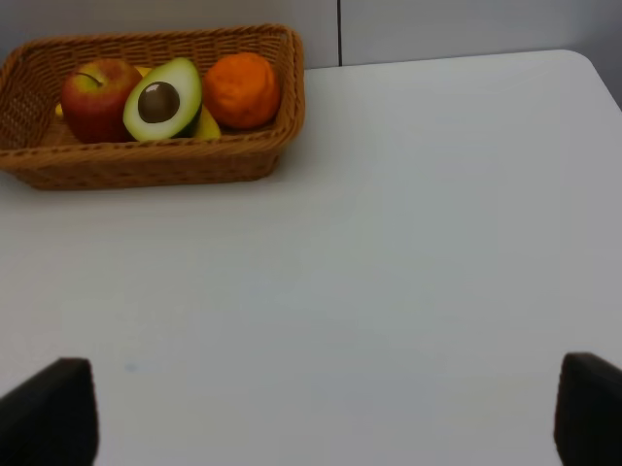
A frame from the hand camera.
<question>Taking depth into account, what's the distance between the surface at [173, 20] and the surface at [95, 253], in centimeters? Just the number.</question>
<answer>28.3</answer>
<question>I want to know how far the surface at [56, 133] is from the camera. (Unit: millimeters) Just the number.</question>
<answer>614</answer>
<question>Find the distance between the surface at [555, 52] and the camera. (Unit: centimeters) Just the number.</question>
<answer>68.9</answer>
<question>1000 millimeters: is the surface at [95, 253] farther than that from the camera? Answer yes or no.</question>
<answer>no</answer>
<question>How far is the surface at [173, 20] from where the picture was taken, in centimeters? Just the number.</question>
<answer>64.0</answer>
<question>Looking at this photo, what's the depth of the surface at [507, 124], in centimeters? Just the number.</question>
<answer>60.3</answer>
